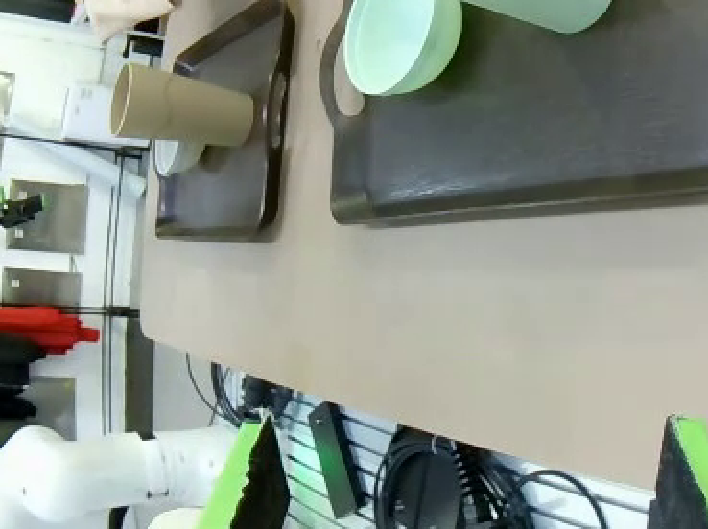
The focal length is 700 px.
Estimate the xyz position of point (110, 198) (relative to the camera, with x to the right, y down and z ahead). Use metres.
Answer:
(-1.574, -0.410, 4.284)

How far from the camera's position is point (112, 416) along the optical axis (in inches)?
170.35

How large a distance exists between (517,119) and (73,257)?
13.716 ft

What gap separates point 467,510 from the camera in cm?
64.1

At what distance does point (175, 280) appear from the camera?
1.033 metres

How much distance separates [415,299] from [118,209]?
13.442 feet

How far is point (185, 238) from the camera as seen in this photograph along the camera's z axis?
0.940 m

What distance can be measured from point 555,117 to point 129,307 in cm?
428.3

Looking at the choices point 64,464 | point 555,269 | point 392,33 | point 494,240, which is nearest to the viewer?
point 555,269

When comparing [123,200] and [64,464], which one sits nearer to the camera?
[64,464]

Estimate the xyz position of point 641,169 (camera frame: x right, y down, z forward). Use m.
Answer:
(0.162, -0.054, 0.366)

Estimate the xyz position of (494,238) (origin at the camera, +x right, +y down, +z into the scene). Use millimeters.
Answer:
(96, -18, 470)

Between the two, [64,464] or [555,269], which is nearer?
[555,269]

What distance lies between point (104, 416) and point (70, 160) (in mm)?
1639

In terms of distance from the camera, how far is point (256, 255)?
2.581 feet

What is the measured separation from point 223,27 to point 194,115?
6.85 inches

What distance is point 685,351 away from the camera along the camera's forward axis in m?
0.341

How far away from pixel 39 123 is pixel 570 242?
164.88 inches

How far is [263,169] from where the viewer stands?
747 millimetres

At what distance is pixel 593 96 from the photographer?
39.8 cm

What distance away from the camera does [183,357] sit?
3.511 meters

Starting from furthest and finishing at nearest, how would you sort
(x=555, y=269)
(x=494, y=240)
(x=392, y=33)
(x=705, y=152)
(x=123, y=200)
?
(x=123, y=200)
(x=392, y=33)
(x=494, y=240)
(x=555, y=269)
(x=705, y=152)

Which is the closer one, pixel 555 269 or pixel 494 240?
pixel 555 269
